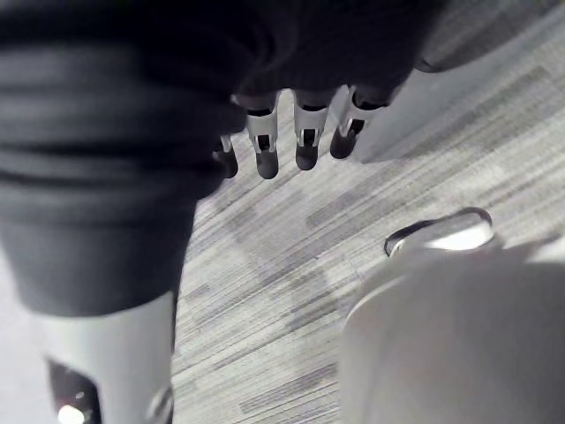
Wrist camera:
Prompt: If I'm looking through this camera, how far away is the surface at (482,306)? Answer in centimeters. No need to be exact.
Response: 17

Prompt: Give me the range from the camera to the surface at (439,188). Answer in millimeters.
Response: 576

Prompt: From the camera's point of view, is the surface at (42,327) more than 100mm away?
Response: No

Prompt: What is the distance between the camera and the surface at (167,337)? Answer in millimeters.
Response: 76

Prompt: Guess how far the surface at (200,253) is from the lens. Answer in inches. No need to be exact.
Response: 31

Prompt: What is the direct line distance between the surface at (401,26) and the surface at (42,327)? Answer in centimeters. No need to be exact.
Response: 12

